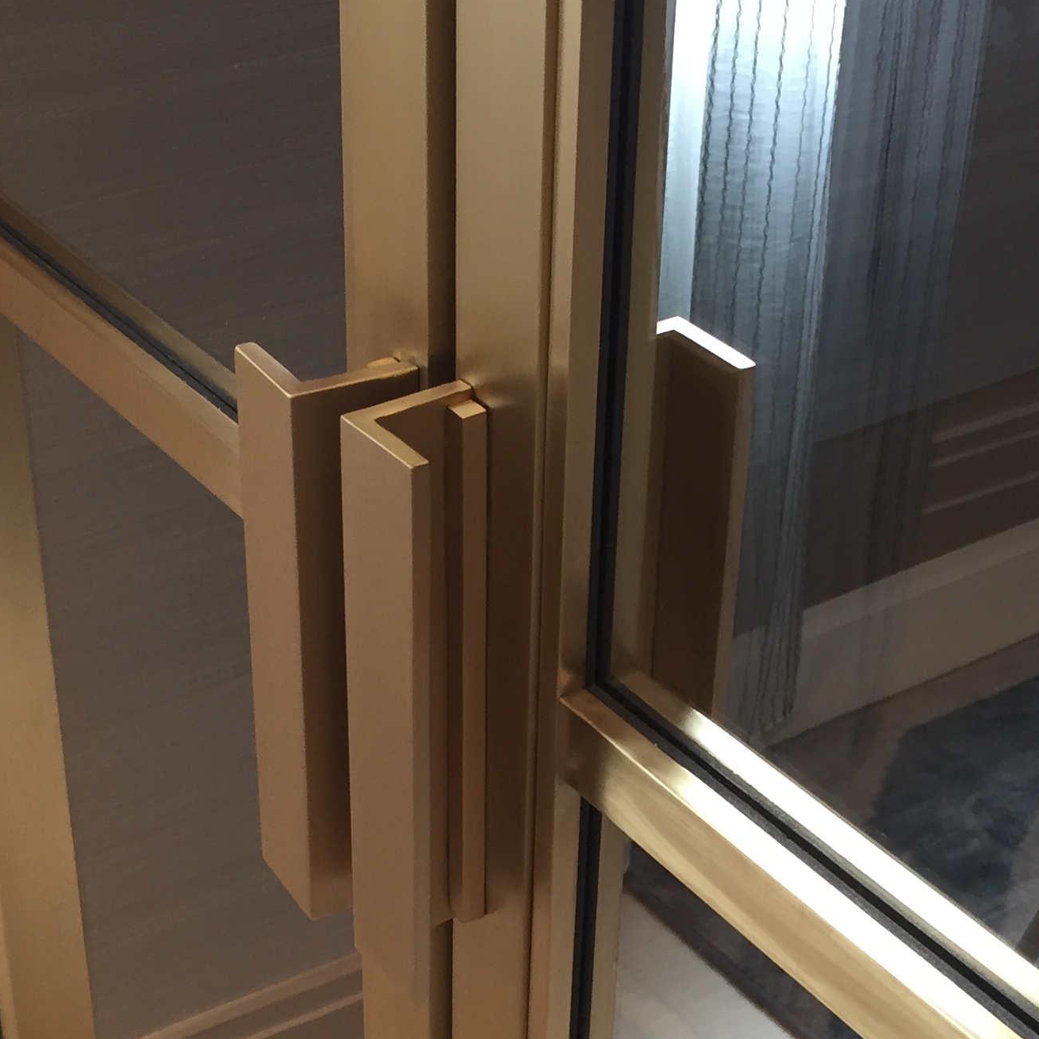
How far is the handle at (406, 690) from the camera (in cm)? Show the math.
Edges: (414, 394), (414, 998)
True size ≈ 18.8 cm
Apparent size = 998 − 394 = 604 px
Focal length ≈ 2170 px
Distance = focal length × true size ÷ apparent size = 2170 × 18.8 ÷ 604 = 67.5 cm
